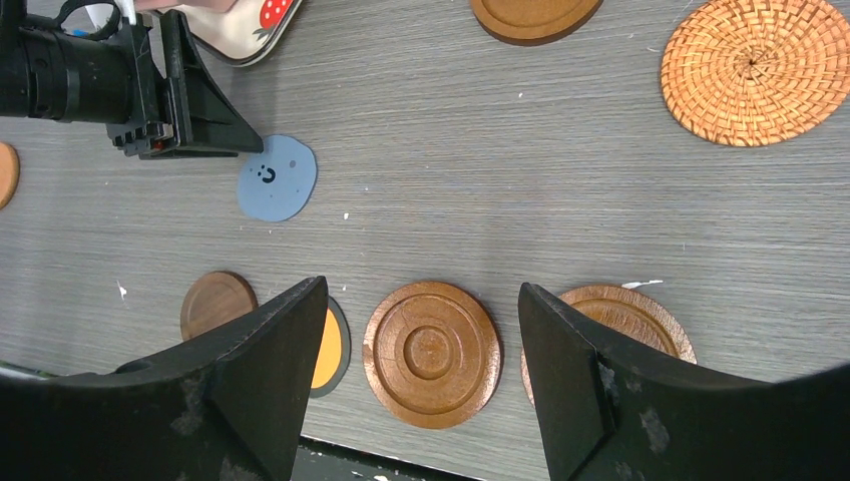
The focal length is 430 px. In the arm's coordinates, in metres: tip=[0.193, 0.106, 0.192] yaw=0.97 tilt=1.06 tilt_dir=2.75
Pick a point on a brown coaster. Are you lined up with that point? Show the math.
Brown coaster: pixel (431, 352)
Where the gripper would land if lowered straight down: (511, 297)
Gap right in the picture ≈ -0.061 m
Gap up in the picture ≈ -0.042 m
Picture right, in the arm's axes = (cos(yaw), sin(yaw)) = (cos(0.97), sin(0.97)) = (0.565, 0.825)
Picture up, in the arm's axes = (-sin(yaw), cos(yaw)) = (-0.825, 0.565)
Move = gap right × picture right + gap up × picture up = -0.061 × (0.565, 0.825) + (-0.042) × (-0.825, 0.565) = (0.000, -0.074) m
Goal = tip + move = (0.193, 0.106) + (0.000, -0.074) = (0.193, 0.032) m
Distance to move = √(0.000² + (-0.074)²) = 0.074 m
Lined up (within 0.02 m)? 0.074 ≥ 0.02, so no
